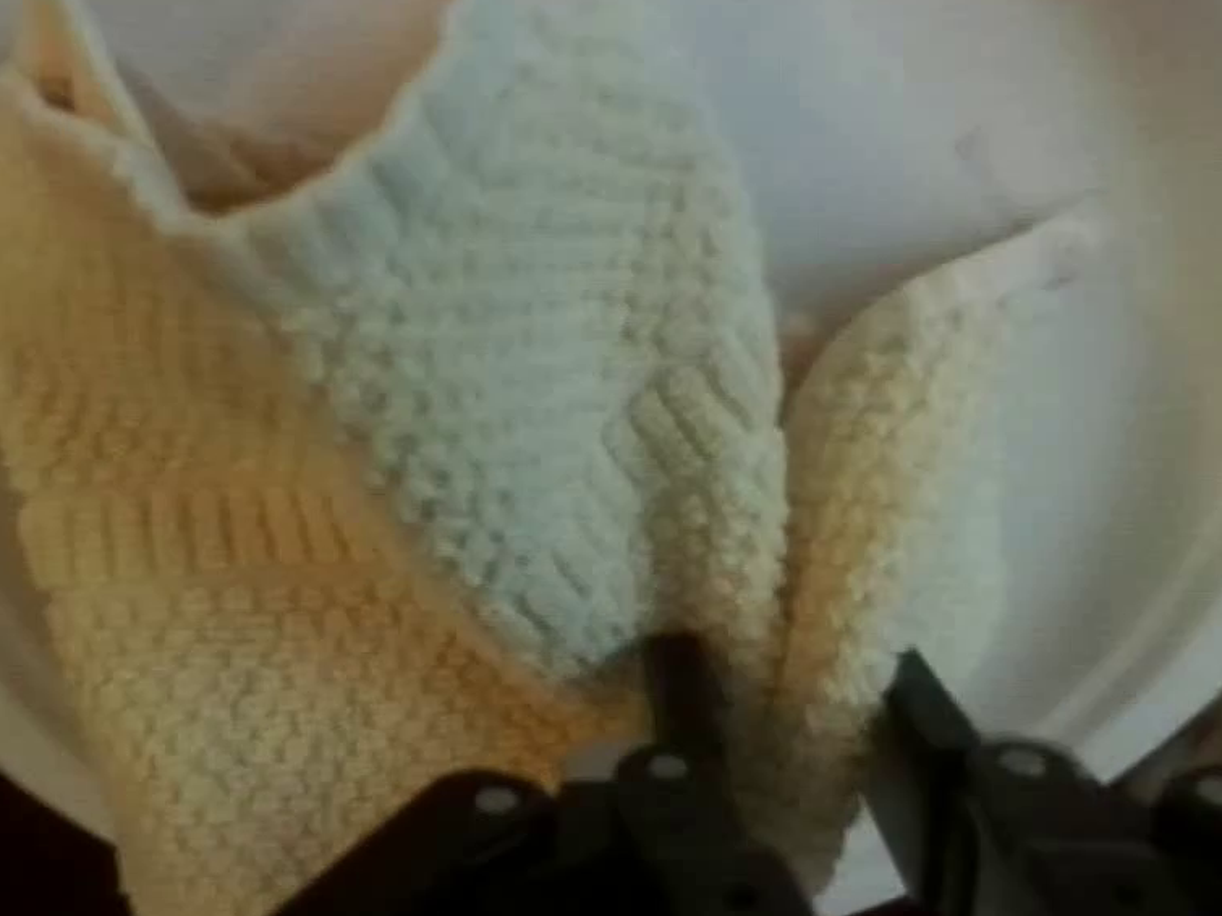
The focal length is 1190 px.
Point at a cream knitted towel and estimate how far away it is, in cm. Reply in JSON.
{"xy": [382, 385], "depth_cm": 14.4}
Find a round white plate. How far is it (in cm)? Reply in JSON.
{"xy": [936, 106], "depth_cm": 17.9}
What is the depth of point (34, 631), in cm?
21.8
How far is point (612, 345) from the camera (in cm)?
15.2
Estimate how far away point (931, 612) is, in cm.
16.5
